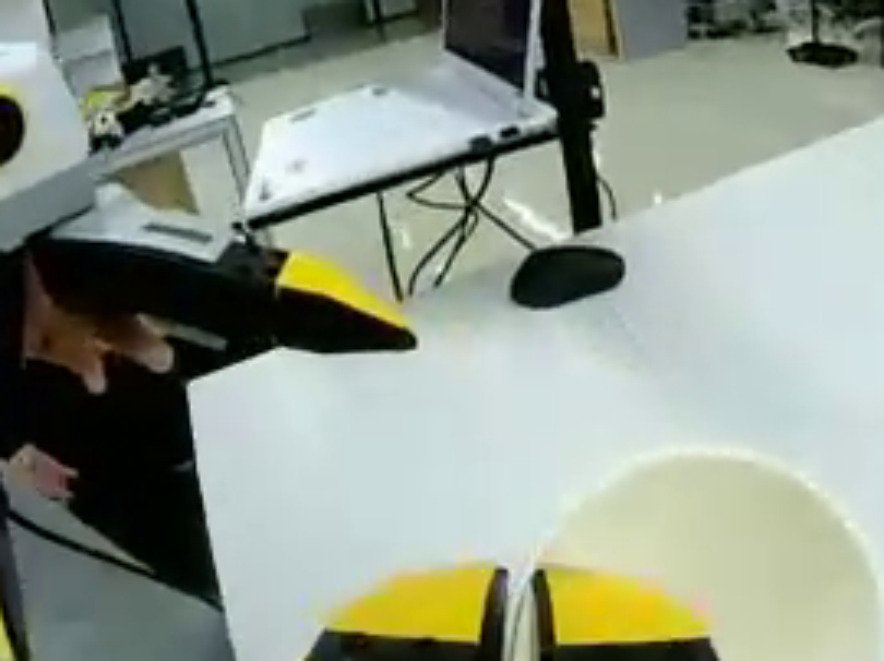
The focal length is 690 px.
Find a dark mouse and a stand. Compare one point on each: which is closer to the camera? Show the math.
Dark mouse: pixel (574, 276), depth: about 60.9 cm
Stand: pixel (584, 152), depth: about 75.3 cm
Compare the depths: 60.9 < 75.3
Closer: dark mouse
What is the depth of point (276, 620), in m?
0.33
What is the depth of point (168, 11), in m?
5.47
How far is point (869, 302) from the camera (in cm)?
51.4
